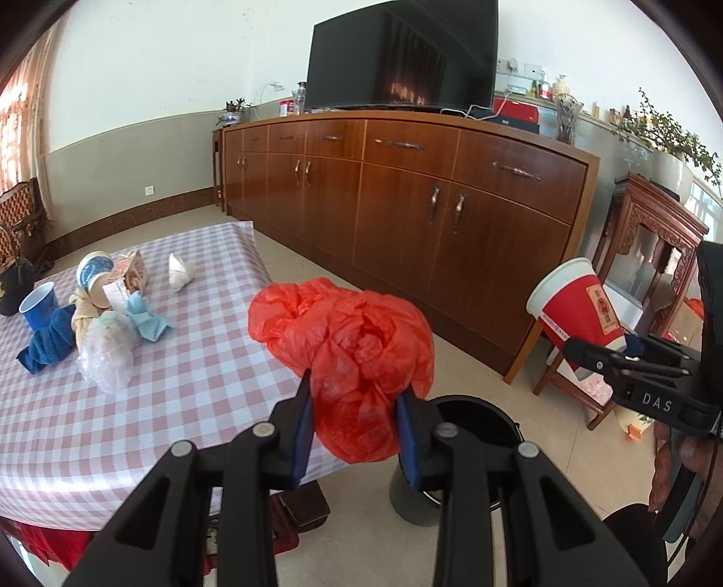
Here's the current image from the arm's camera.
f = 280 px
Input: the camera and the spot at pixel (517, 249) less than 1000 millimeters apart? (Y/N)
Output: Y
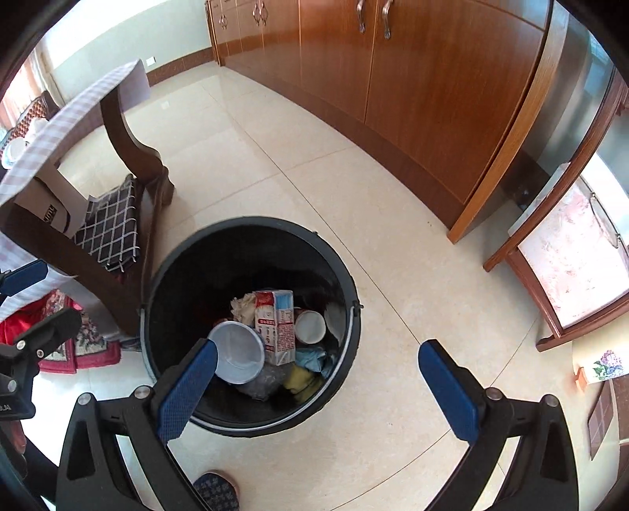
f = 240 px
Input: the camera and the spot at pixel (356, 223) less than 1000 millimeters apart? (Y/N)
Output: Y
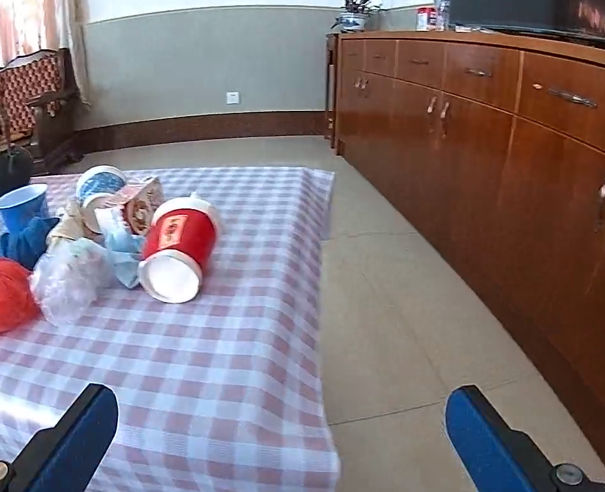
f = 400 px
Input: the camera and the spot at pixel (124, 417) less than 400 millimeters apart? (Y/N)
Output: Y
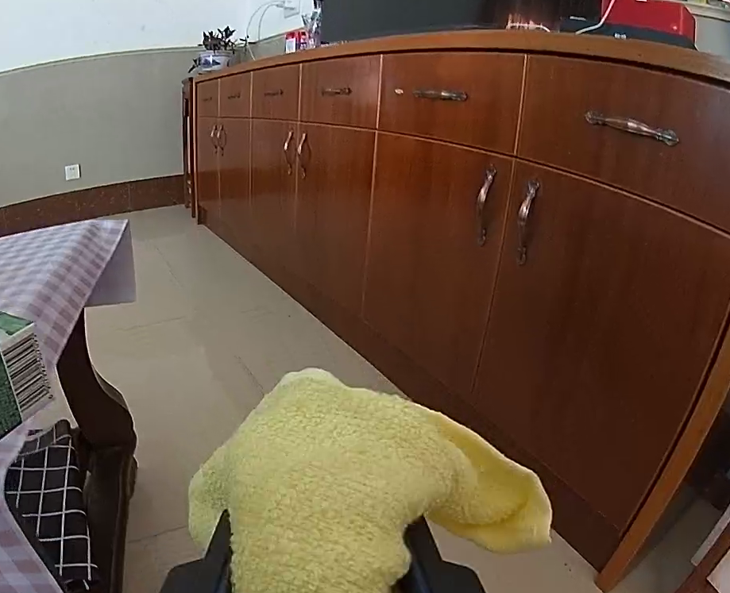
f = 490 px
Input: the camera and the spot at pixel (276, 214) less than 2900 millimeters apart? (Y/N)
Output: Y
